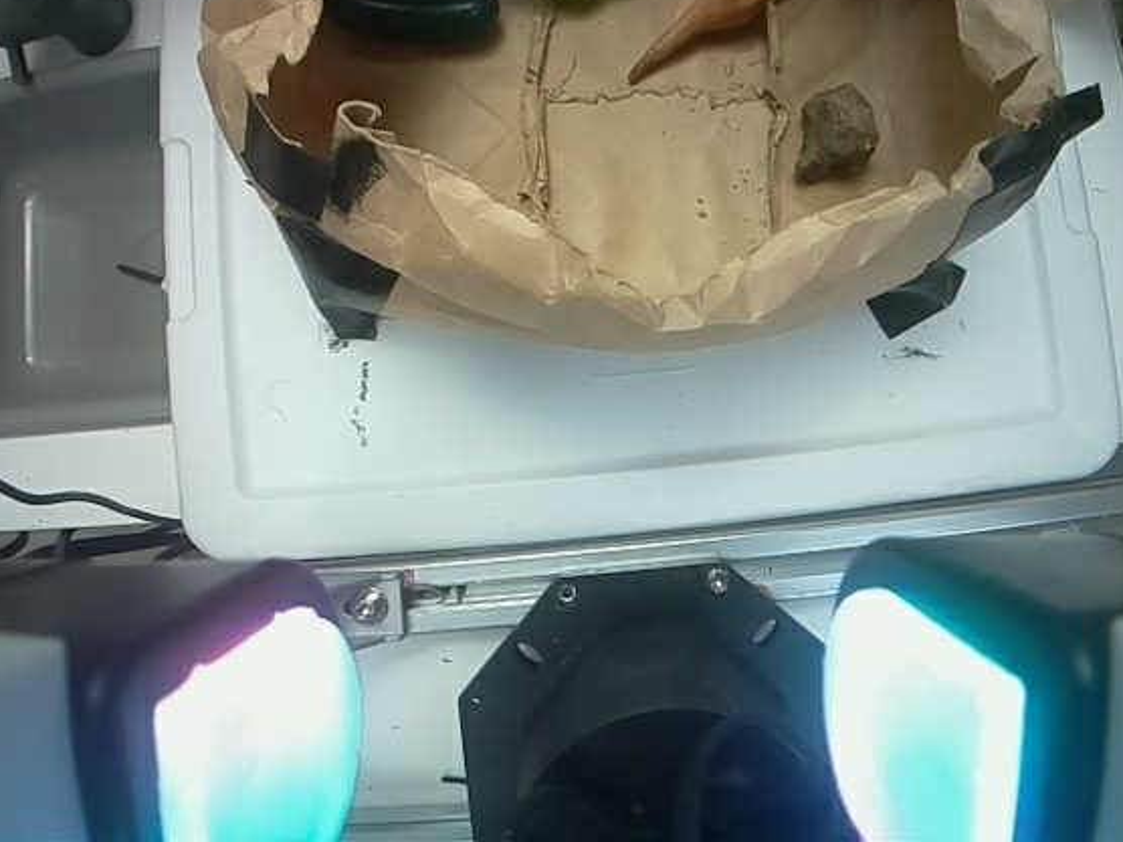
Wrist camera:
The estimated width of the rock near 839,134 is 0.030 meters.
The image puts the rock near 839,134 at a depth of 0.266 meters.
